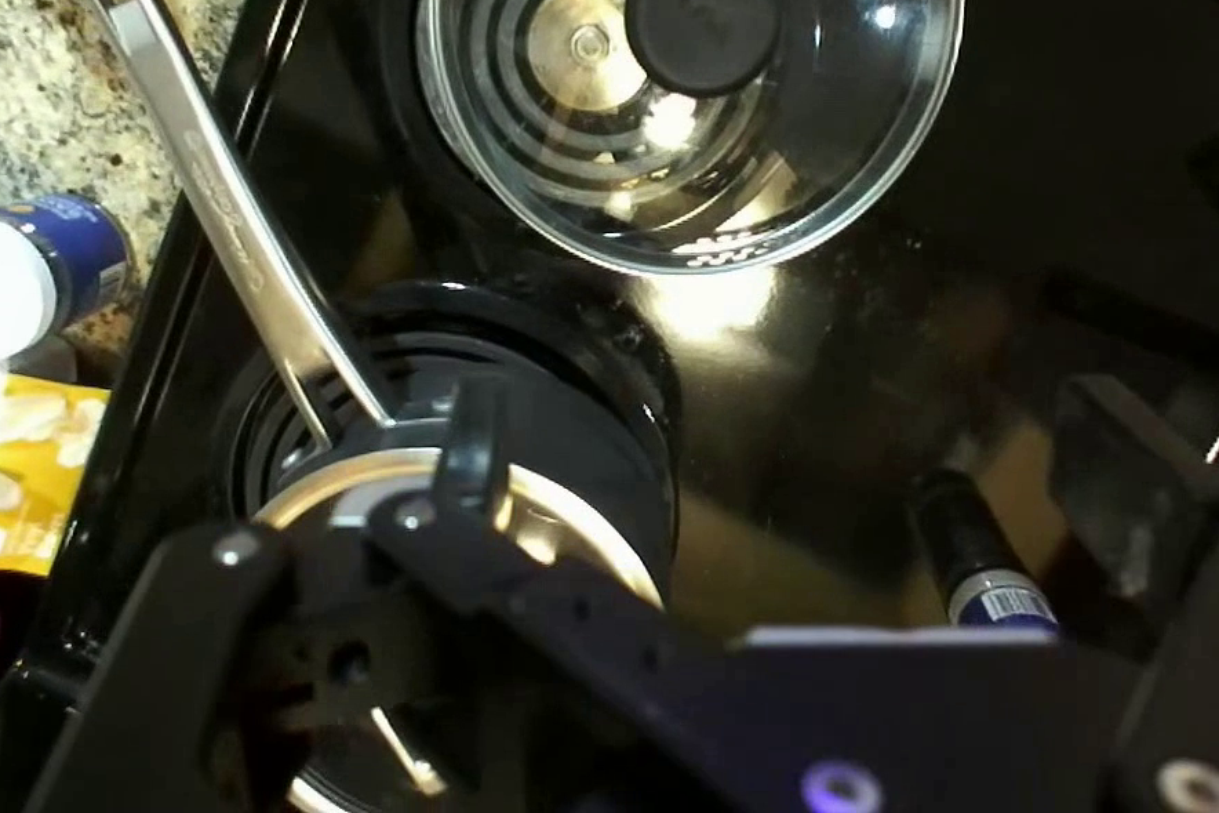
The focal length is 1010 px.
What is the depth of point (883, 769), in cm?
7.2
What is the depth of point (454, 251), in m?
0.465
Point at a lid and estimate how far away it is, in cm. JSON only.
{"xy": [692, 0], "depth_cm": 33.7}
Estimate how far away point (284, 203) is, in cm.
46.7
